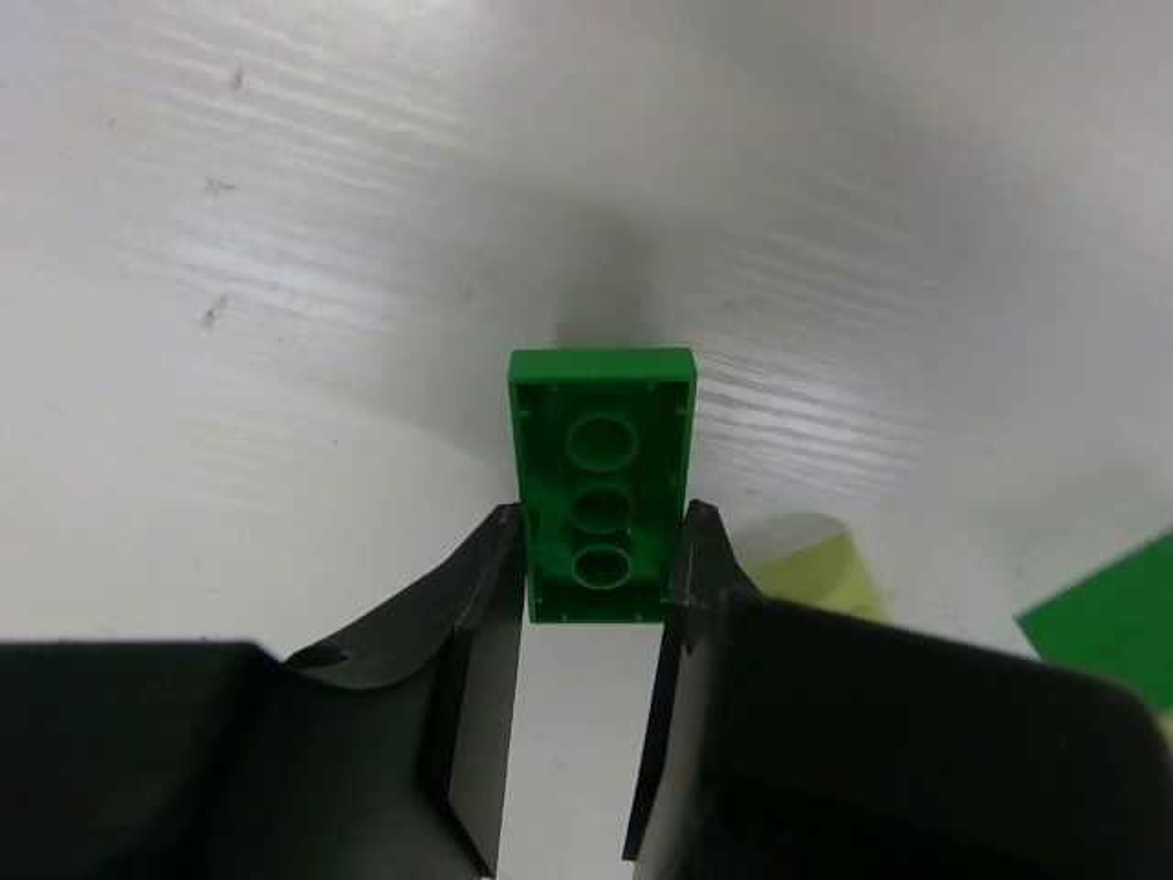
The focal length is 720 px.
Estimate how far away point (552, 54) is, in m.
0.115
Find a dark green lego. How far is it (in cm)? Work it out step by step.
Pixel: (605, 413)
Edge pixels: (519, 485), (684, 485)
Size in pixels = 684 - 519 = 165 px
True size ≈ 3.1 cm
Distance from the camera = focal length · true size / size in pixels = 720 · 3.1 / 165 = 13.5 cm
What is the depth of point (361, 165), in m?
0.124
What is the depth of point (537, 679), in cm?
20.5
